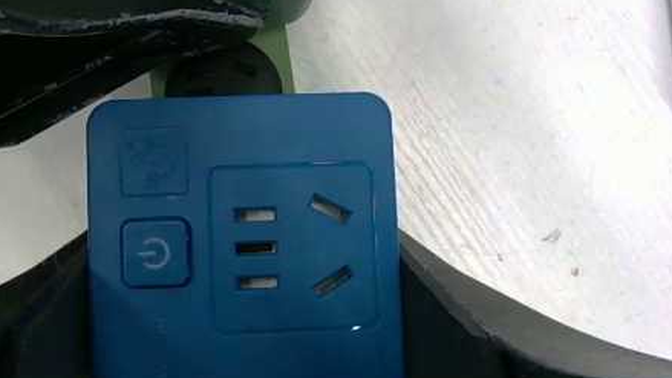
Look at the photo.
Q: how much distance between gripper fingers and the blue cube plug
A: about 3.6 cm
